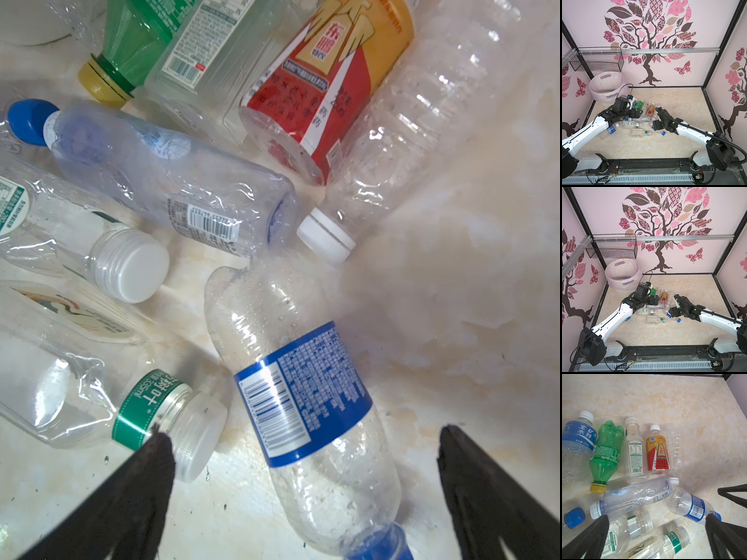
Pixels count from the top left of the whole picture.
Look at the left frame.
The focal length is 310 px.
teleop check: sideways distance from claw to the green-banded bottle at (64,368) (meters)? Left by 0.125 meters
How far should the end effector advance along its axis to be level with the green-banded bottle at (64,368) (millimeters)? 64 millimeters
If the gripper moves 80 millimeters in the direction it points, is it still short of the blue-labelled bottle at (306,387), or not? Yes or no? No
